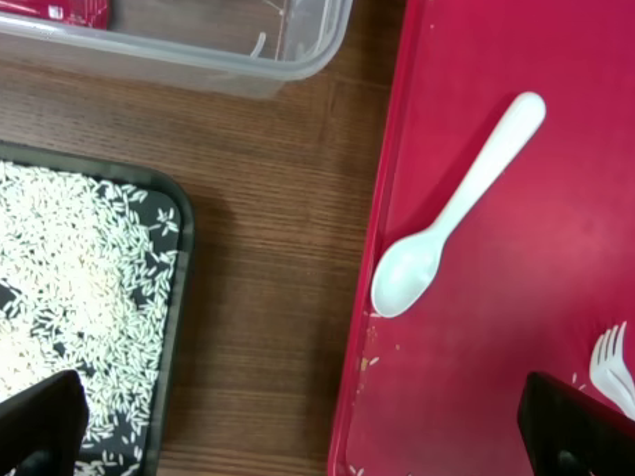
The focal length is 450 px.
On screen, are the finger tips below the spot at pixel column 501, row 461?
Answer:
no
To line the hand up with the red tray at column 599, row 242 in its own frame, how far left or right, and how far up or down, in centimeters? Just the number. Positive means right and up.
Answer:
(19.1, -6.0)
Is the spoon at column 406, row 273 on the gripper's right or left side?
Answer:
right
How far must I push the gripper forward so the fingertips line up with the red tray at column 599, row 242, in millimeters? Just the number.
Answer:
188
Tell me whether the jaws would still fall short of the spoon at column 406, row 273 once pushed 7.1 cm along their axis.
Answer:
yes
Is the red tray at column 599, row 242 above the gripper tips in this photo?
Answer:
yes
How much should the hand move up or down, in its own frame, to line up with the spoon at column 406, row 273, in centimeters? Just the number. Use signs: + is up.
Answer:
-6.2
